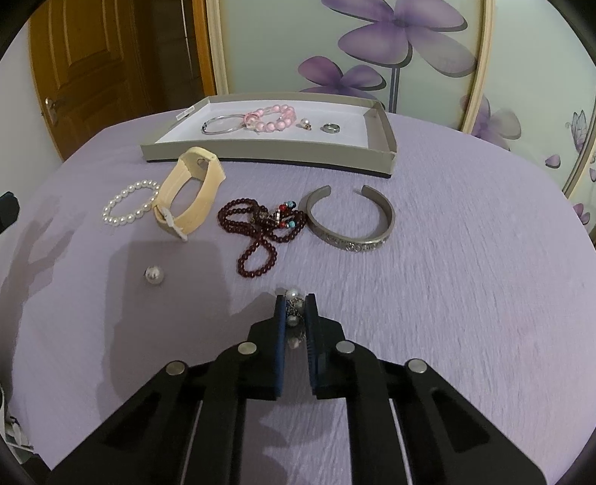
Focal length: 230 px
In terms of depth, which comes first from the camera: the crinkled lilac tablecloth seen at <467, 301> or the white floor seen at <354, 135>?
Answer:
Closer: the crinkled lilac tablecloth
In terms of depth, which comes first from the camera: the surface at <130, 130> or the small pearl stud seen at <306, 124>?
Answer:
Closer: the small pearl stud seen at <306, 124>
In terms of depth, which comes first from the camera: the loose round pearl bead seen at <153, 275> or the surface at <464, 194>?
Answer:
Closer: the loose round pearl bead seen at <153, 275>
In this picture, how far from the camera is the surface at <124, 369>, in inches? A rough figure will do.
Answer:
It's roughly 4 inches from the lens.
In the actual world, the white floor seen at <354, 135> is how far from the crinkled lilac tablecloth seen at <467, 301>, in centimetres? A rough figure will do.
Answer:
Straight line: 23 centimetres.
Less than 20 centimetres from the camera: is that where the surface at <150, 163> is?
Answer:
no
